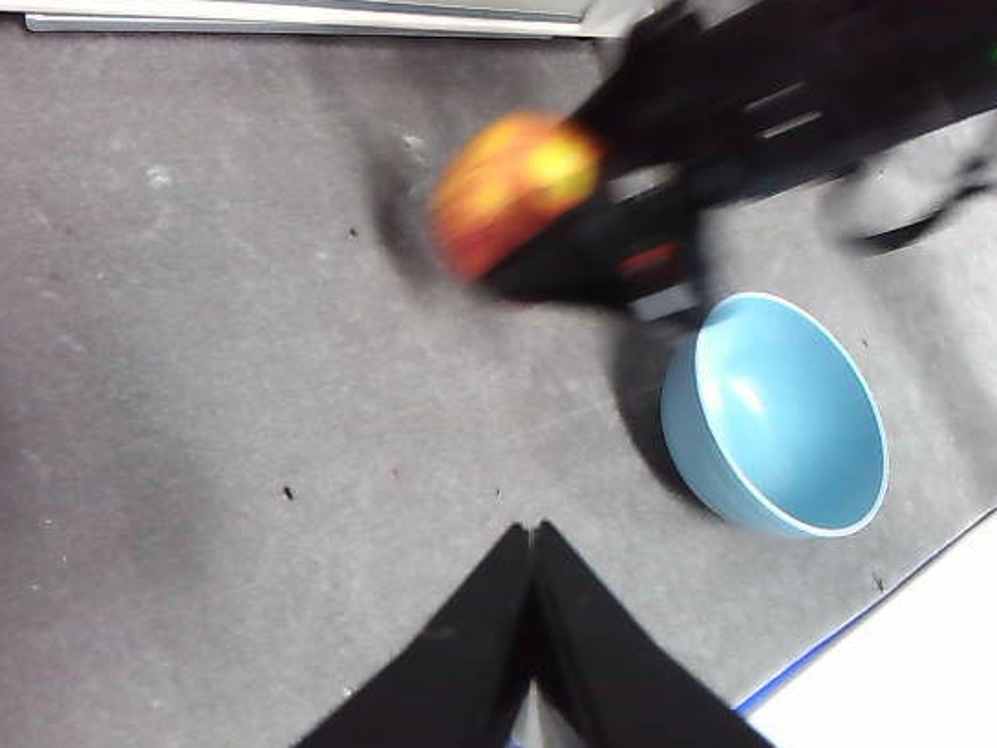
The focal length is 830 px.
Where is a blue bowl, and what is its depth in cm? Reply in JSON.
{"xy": [772, 430], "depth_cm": 45.3}
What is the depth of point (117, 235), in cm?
31.5
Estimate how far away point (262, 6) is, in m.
0.35
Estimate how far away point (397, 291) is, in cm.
37.2
